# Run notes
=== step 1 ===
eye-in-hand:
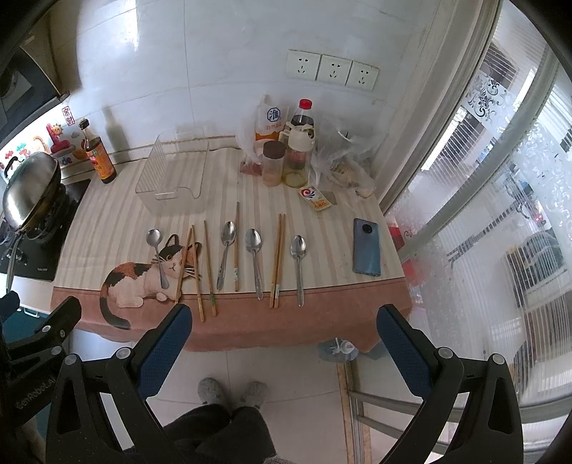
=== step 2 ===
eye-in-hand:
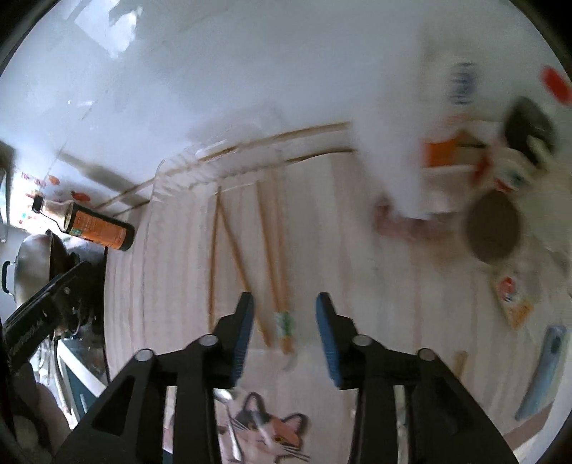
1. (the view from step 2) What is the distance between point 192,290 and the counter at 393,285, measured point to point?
They're about 269 mm apart.
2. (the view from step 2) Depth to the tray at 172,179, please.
The tray at 172,179 sits about 325 mm away.
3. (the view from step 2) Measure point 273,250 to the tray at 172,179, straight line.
roughly 218 mm
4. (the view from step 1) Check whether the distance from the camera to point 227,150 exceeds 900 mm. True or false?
False
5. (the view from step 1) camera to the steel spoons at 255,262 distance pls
It's roughly 463 mm from the lens.
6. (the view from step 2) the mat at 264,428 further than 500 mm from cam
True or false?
False
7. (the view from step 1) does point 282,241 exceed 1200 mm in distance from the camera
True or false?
False
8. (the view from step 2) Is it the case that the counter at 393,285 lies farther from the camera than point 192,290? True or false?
False
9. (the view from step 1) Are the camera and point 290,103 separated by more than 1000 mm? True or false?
False
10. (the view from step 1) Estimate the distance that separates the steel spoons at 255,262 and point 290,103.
I get 454 mm.
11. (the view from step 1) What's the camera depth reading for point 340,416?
It's roughly 908 mm from the lens.
